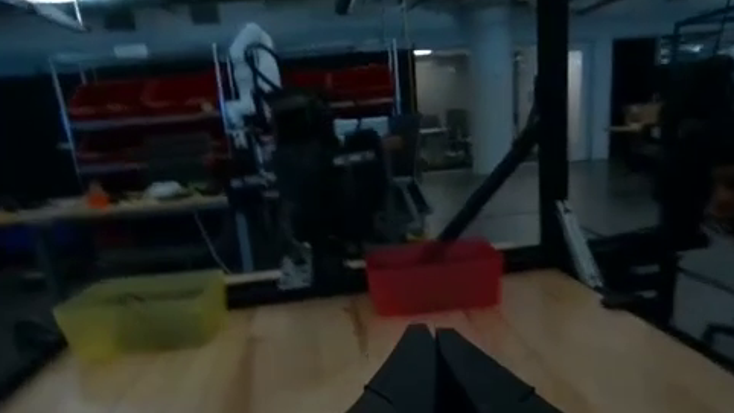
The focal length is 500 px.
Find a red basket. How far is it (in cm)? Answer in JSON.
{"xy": [428, 278], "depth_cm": 64.5}
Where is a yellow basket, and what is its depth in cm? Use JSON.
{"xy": [146, 311], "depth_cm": 59.6}
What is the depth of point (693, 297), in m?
2.686
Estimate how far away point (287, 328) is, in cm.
64.8
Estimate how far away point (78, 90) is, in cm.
329.7
